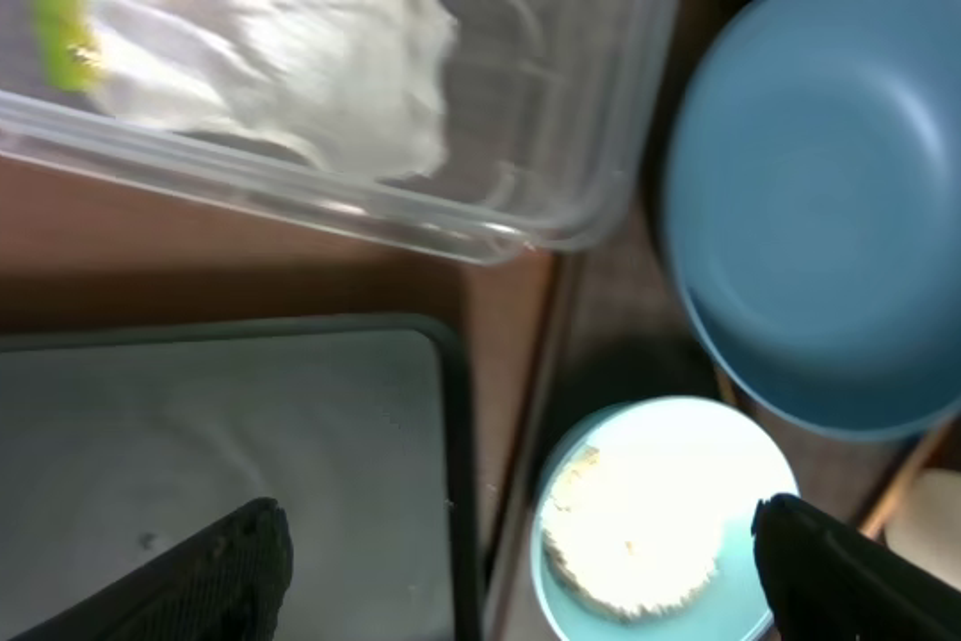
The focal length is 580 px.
Give the distance from the end effector fingertips to the wide blue dish at pixel (864, 219).
28.4 cm
